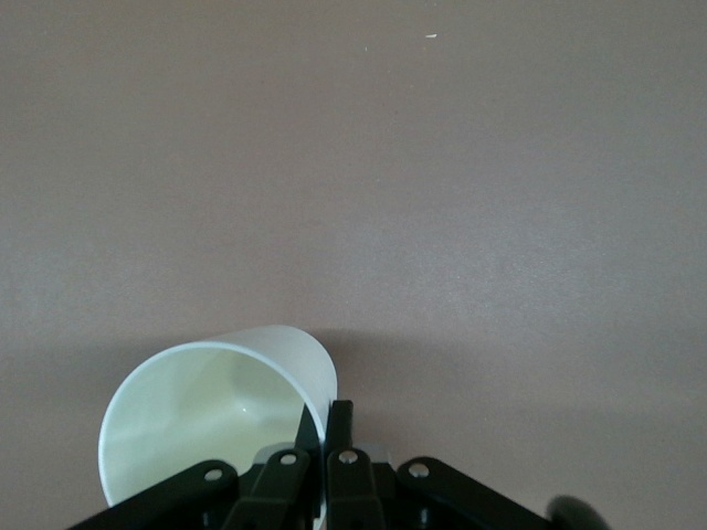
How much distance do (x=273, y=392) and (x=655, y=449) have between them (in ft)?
0.65

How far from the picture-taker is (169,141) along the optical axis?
9.99 inches

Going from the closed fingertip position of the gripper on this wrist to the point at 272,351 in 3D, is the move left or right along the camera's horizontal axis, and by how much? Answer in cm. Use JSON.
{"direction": "left", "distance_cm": 1.9}

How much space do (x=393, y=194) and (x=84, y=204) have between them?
183 millimetres

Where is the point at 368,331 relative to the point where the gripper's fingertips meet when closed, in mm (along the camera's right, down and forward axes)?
(17, -24, 70)

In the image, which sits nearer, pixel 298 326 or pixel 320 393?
pixel 320 393

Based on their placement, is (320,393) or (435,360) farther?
(435,360)

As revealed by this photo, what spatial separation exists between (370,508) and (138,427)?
10.5 cm

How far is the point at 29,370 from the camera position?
241 millimetres

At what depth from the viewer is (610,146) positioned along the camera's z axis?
0.24m

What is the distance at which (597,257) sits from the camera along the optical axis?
23.2cm

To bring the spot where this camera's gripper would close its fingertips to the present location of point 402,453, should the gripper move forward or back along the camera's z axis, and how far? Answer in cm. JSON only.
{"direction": "forward", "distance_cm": 6.1}

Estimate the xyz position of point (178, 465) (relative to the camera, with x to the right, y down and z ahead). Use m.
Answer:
(-0.071, 0.079, 0.169)

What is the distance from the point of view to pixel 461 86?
0.25 meters

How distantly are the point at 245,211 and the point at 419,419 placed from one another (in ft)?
0.49

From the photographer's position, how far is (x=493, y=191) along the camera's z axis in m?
0.24

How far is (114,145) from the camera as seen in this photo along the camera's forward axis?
10.05 inches

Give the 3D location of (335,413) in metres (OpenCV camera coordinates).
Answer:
(-0.007, 0.051, 0.148)

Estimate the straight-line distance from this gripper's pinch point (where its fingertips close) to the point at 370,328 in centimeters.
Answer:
7.7

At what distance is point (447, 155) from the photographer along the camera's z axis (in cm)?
24.3

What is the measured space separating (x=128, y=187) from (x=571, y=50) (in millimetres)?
272

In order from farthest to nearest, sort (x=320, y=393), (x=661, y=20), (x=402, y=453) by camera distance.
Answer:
1. (x=661, y=20)
2. (x=402, y=453)
3. (x=320, y=393)

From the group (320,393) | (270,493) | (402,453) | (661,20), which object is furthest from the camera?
(661,20)

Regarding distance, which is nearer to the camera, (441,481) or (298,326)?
(441,481)

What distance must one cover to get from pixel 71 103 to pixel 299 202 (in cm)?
15.8

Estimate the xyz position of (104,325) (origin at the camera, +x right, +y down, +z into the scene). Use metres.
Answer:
(-0.144, 0.033, 0.242)

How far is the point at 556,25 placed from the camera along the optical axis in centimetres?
25.0
